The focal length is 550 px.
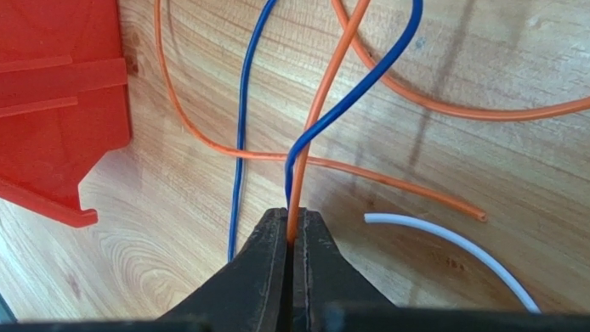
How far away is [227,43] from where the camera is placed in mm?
165

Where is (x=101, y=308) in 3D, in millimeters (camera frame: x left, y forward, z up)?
(104, 293, -76)

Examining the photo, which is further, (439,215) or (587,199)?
(439,215)

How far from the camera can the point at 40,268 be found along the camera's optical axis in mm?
361

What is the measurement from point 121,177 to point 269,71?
0.370ft

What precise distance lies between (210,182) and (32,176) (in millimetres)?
63

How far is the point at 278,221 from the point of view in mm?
129

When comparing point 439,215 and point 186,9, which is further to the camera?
point 186,9

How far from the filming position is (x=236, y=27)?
16.0cm

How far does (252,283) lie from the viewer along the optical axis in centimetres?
9.1

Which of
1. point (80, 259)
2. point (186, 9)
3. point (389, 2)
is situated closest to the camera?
point (389, 2)

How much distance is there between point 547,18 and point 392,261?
0.067 m

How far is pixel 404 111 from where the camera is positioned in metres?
0.124

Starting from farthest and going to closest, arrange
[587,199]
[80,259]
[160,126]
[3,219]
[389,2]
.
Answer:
[3,219], [80,259], [160,126], [389,2], [587,199]

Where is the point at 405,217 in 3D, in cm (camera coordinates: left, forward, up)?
(-2.3, 11.5, -1.1)

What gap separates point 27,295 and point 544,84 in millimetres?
398

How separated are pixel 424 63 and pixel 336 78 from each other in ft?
0.085

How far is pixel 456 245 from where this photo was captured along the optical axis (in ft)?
0.401

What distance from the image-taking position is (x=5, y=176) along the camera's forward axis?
182 millimetres

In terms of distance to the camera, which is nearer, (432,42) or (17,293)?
(432,42)

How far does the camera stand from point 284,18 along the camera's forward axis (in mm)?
145

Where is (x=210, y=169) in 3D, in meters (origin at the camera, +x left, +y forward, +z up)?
(0.029, 0.186, -0.001)

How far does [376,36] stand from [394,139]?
0.024 metres
